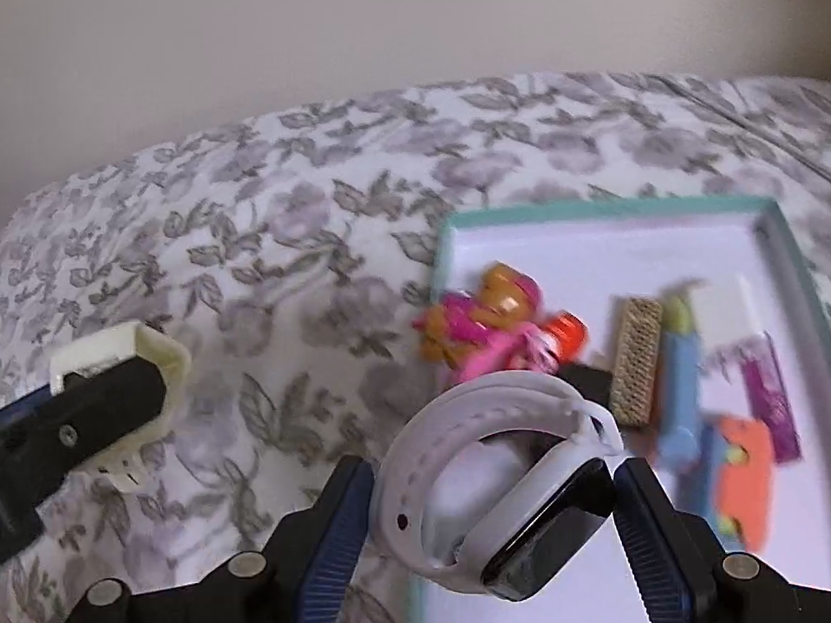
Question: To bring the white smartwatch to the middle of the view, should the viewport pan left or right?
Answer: Right

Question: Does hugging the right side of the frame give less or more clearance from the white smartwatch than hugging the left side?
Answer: Less

